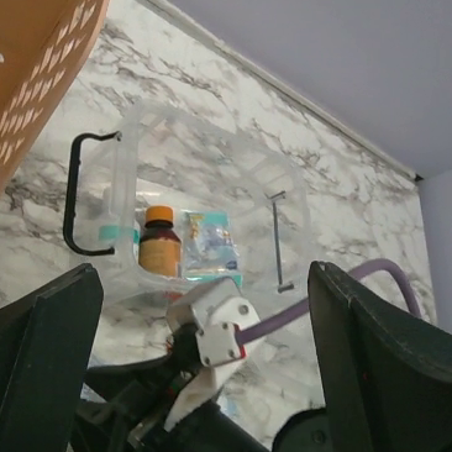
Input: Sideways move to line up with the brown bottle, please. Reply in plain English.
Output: 5.6 centimetres to the left or so.
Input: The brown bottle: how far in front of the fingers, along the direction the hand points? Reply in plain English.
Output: 20.2 centimetres forward.
